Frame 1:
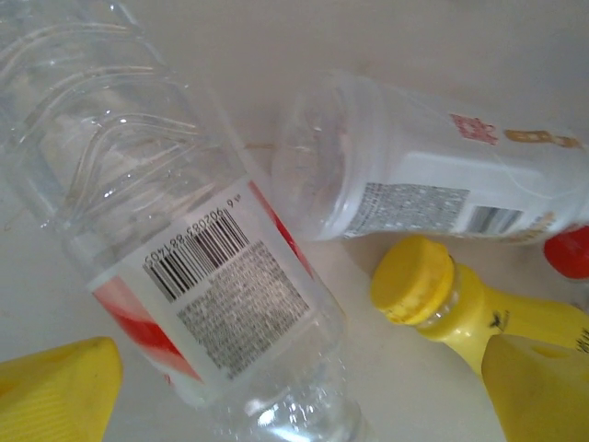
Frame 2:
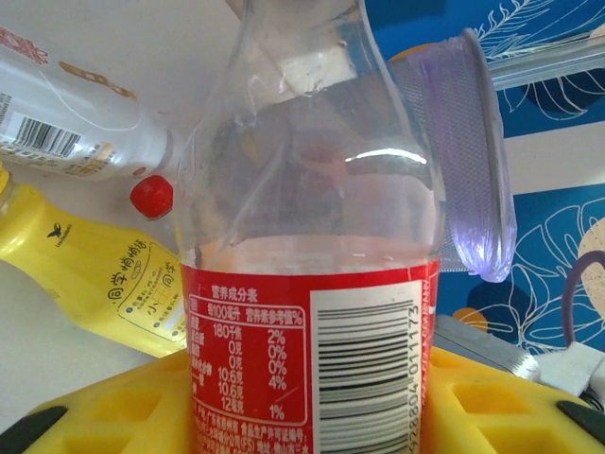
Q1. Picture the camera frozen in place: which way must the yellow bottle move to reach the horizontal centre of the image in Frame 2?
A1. Right.

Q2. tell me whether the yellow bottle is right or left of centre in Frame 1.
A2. Right.

